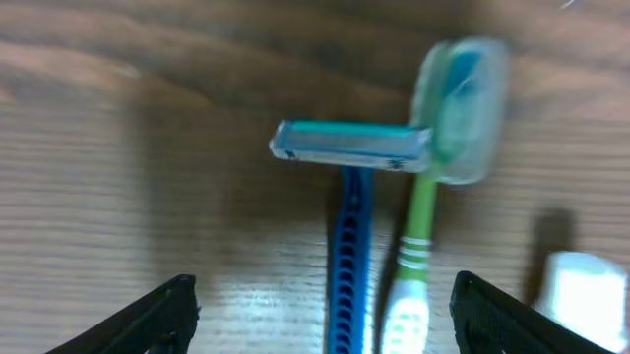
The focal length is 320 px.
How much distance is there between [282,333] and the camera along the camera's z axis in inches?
4.47

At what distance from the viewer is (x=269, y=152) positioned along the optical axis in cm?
10.1

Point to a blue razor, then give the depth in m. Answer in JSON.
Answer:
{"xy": [351, 147], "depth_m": 0.085}

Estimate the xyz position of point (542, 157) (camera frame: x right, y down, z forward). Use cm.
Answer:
(7.4, -0.7, 10.3)

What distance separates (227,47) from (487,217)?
3.92 inches

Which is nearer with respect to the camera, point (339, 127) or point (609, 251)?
point (339, 127)

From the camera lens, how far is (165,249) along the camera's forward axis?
10.6 centimetres

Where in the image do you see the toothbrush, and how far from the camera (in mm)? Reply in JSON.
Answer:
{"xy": [423, 226], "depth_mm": 104}

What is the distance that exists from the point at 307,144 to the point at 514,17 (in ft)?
0.239

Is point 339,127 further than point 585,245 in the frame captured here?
No

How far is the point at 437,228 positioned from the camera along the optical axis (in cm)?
10.7

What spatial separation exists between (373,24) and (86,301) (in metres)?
0.131

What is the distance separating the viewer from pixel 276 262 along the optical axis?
0.108 meters

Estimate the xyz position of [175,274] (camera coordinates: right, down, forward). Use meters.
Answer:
(-0.048, 0.033, 0.108)

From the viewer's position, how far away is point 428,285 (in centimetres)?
11.2

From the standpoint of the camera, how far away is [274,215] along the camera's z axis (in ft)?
0.343

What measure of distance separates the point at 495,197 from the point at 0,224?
162 mm

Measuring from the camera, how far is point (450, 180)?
0.102m
